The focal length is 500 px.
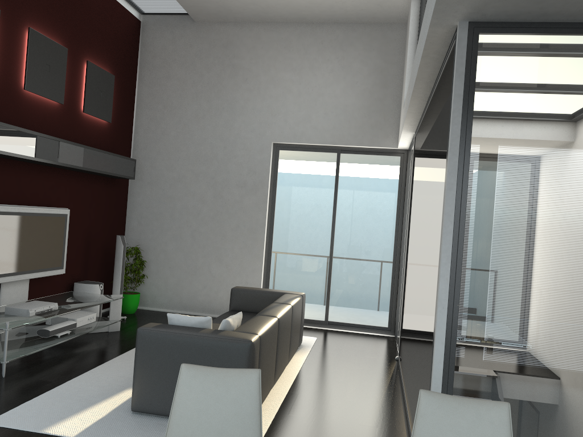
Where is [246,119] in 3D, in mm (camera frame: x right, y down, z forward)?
(-685, -1494, 7637)

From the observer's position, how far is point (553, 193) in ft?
8.70

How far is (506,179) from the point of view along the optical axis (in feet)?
8.83

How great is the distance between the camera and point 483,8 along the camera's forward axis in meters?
2.56

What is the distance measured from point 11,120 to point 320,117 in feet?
13.2

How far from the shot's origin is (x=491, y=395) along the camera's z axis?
269 centimetres

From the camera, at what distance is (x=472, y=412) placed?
5.92 ft

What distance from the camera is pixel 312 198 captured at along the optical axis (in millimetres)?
7550

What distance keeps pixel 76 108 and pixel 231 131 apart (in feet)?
7.25

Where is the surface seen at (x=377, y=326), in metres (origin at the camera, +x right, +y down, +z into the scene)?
(1.25, 1.58, 7.38)

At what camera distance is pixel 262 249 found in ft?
24.8

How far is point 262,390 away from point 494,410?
2.57 m

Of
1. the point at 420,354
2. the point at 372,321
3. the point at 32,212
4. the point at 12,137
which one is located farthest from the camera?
the point at 372,321

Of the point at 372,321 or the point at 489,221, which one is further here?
the point at 372,321

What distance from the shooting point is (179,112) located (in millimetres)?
7815

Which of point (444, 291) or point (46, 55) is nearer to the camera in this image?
point (444, 291)

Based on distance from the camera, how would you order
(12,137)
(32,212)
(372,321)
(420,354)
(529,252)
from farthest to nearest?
1. (372,321)
2. (32,212)
3. (12,137)
4. (420,354)
5. (529,252)

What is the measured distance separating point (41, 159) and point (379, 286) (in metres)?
4.72

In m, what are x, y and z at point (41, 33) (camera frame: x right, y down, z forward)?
(-2.79, -2.06, 5.63)

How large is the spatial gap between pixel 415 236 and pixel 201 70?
463cm

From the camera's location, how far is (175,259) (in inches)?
307

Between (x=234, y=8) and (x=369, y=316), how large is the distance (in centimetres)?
484

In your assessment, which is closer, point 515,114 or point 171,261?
point 515,114
